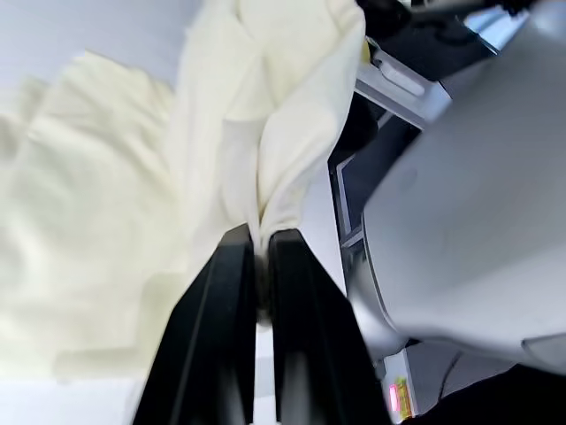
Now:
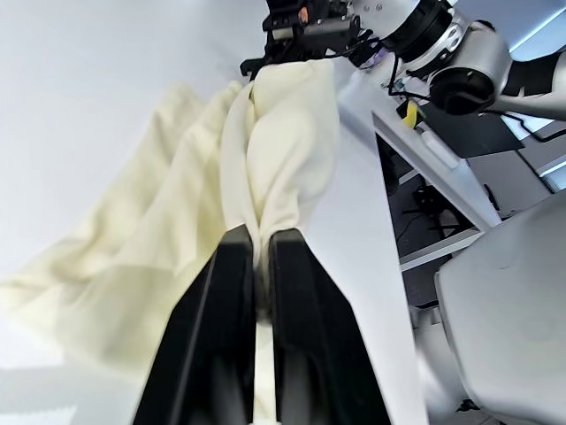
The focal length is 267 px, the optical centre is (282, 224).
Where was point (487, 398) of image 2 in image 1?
[407, 321]
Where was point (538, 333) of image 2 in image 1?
[439, 246]
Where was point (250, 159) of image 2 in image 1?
moved
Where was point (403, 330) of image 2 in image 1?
hidden
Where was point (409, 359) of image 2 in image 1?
hidden
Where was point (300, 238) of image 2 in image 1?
on the gripper
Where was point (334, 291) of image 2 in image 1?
on the gripper
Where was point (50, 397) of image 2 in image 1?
out of view
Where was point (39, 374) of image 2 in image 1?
out of view
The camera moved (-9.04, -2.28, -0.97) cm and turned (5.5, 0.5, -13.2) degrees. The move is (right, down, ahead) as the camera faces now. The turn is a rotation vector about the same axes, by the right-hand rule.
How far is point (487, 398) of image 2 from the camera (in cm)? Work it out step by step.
In image 1: (407, 321)
Lens distortion: small
With the camera's turn undone = (407, 321) rotated by (-5.5, -0.5, 13.2) degrees = (380, 378)
Parallax in x = 380 - 487 = -107 px
Pixels from centre = 380 - 282 = 98 px
Depth = (focal length * move right - pixels from centre * move ahead) / parallax = (267 * (-9.04) - 98 * (-0.97)) / (-107) = (-2413.68 - (-95.06)) / (-107) = -2318.62 / (-107) = 21.7 cm
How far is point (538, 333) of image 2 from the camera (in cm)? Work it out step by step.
In image 1: (439, 246)
Lens distortion: small
With the camera's turn undone = (439, 246) rotated by (-5.5, -0.5, 13.2) degrees = (427, 307)
Parallax in x = 427 - 538 = -111 px
Pixels from centre = 427 - 282 = 145 px
Depth = (focal length * move right - pixels from centre * move ahead) / parallax = (267 * (-9.04) - 145 * (-0.97)) / (-111) = (-2413.68 - (-140.65)) / (-111) = -2273.03 / (-111) = 20.5 cm
